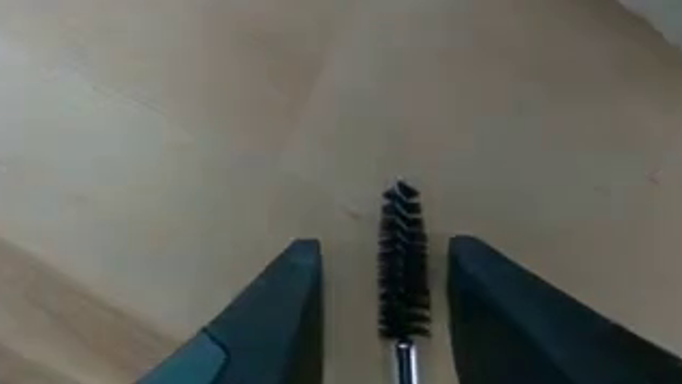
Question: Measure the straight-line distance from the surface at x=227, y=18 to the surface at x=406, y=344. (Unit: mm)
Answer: 56

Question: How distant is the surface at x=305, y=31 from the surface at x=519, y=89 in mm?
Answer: 34

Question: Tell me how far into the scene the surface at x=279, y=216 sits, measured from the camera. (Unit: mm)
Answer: 108

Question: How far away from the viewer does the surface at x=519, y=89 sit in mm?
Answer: 106

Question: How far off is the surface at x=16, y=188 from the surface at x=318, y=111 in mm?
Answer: 48

